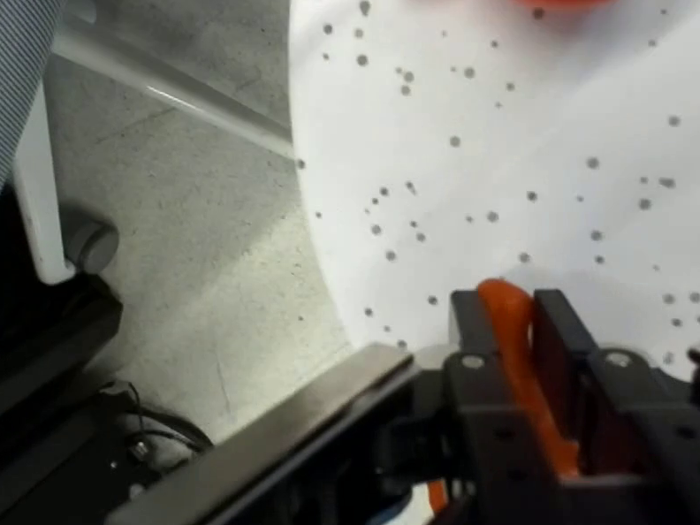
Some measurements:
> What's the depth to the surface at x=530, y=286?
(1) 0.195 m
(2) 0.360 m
(1)
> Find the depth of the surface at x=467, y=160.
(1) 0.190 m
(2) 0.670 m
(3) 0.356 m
(1)
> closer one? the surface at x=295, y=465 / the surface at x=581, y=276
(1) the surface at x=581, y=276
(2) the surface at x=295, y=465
(2)
